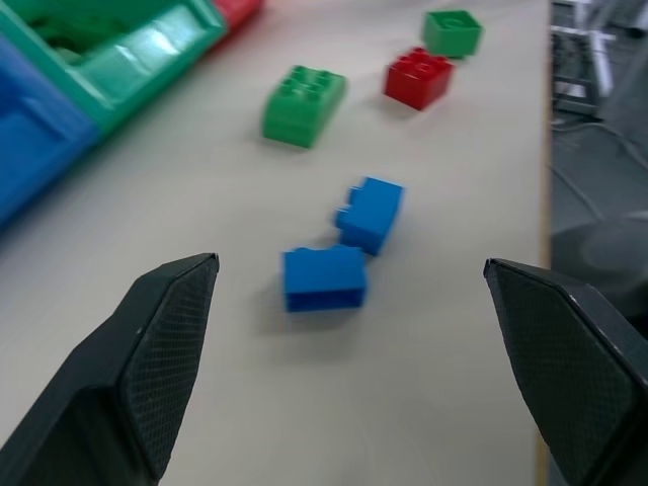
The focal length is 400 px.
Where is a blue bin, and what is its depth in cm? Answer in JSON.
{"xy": [46, 132], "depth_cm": 17.4}
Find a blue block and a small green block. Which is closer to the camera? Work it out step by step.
Blue block: pixel (322, 278), depth ≈ 15.3 cm
Small green block: pixel (307, 96), depth ≈ 22.6 cm
Comparison: 15.3 < 22.6
Closer to the camera: blue block
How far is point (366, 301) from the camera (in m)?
0.163
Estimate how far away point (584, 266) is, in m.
0.360
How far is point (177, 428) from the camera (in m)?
0.075
